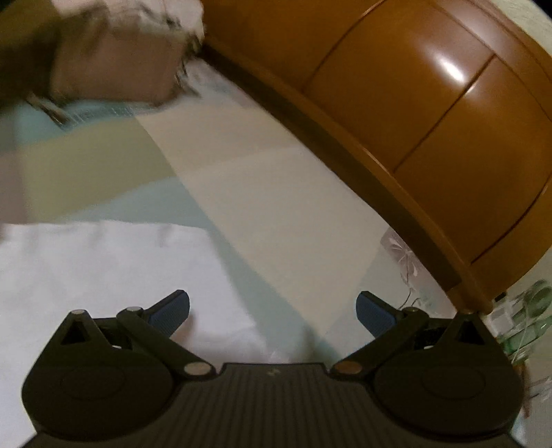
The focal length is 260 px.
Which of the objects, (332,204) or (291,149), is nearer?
(332,204)

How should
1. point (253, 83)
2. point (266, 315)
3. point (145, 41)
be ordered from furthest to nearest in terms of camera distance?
1. point (253, 83)
2. point (145, 41)
3. point (266, 315)

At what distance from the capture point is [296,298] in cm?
24.6

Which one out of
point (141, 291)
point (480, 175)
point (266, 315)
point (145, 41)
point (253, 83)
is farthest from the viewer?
point (253, 83)

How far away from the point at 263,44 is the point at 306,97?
0.200 meters

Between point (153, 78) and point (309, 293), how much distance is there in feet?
1.193

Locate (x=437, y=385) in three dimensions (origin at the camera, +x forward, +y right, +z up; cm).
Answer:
(4.6, 4.1, -3.9)

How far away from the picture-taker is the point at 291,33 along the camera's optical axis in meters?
0.455

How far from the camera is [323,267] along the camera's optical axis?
293mm

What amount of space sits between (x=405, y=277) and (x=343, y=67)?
418 mm

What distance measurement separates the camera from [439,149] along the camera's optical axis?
0.390 m

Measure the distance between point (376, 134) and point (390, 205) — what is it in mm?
142

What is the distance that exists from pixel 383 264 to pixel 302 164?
0.212 m

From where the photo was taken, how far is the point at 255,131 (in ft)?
1.390

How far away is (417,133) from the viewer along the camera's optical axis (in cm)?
40.3

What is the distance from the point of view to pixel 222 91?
469 mm

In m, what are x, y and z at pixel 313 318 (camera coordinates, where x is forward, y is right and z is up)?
(0.240, 0.040, -0.084)

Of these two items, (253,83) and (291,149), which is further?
(253,83)

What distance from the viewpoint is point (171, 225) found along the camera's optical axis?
224 mm

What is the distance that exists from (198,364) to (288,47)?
0.613 metres

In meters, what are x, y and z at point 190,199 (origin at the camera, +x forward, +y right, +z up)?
(0.258, -0.087, 0.034)

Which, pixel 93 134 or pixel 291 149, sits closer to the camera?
pixel 93 134

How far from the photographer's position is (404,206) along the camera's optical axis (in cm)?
44.1
